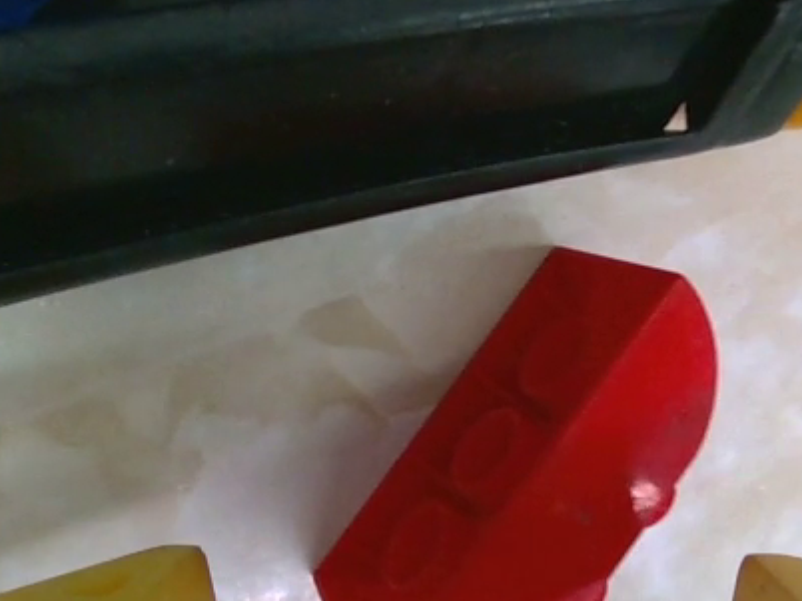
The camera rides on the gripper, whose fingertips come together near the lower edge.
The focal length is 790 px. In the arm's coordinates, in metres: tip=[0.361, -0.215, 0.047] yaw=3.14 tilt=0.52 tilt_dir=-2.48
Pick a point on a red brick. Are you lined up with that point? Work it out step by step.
Red brick: at (521, 478)
Spot straight below the gripper: (474, 590)
Offset right in the image ≈ 0.006 m
Offset up in the image ≈ 0.013 m
Image right, in the arm's axes = (cos(yaw), sin(yaw)) = (cos(3.14), sin(3.14)) = (-1.000, 0.002)
Image up, in the arm's axes = (-sin(yaw), cos(yaw)) = (-0.002, -1.000)
Move = offset right × image right + offset up × image up = 0.006 × (-1.000, 0.002) + 0.013 × (-0.002, -1.000) = (-0.006, -0.013) m
Target = tip + move = (0.361, -0.215) + (-0.006, -0.013) = (0.355, -0.228) m
Length of the move = √((-0.006)² + (-0.013)²) = 0.014 m
Lined up (within 0.02 m)? 0.014 < 0.02, so yes
